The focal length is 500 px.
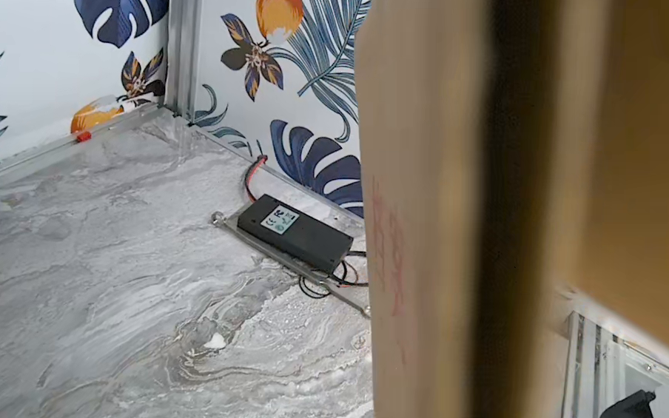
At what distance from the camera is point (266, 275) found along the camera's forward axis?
25.27 inches

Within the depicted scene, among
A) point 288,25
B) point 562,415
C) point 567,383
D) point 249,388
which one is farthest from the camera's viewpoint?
point 288,25

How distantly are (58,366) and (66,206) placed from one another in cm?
21.7

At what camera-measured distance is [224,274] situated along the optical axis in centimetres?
62.9

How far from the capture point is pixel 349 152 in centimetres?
81.9

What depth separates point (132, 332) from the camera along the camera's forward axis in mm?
538

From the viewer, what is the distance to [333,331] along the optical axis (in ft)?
1.97

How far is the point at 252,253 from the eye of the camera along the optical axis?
26.26 inches

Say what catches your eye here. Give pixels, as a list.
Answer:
- bag (419, 226)

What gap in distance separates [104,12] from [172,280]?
0.37 meters

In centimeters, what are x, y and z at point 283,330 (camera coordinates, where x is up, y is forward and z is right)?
(-13.3, 58.3, -5.5)

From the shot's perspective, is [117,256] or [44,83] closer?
[117,256]

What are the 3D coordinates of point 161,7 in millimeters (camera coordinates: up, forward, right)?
(277, 845, -247)

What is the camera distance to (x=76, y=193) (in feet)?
2.21

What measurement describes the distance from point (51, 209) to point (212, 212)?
0.17 meters

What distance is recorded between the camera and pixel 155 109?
2.824 ft

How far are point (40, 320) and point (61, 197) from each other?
7.13 inches

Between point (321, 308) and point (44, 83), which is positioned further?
point (44, 83)
